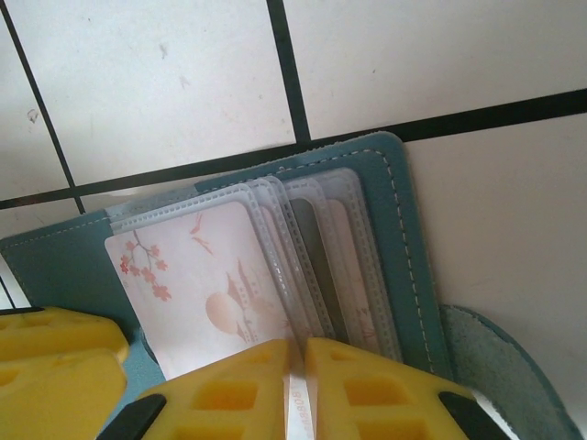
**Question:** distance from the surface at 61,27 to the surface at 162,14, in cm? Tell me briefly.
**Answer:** 4.2 cm

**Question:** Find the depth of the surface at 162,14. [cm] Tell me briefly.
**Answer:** Maybe 9.2 cm.

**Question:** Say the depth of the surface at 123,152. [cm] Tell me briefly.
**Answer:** 11.6 cm, roughly.

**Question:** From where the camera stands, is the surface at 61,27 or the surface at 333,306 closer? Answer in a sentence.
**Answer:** The surface at 333,306 is closer.

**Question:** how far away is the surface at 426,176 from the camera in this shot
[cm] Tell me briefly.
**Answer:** Roughly 7.6 cm from the viewpoint.

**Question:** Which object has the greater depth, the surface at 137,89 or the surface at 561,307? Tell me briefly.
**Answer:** Probably the surface at 137,89.

